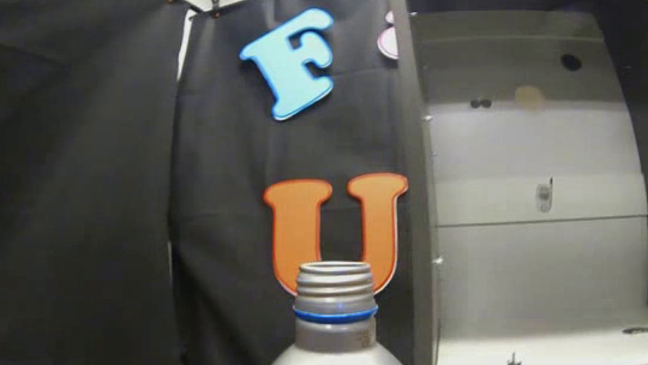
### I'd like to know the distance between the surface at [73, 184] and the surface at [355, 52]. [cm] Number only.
73.5

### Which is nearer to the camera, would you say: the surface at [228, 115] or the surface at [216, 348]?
surface at [216, 348]

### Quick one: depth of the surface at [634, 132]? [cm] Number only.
46.4

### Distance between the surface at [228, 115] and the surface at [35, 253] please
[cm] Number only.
58.7

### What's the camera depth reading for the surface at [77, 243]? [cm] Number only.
68.5

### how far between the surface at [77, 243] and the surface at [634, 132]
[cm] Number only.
106.5

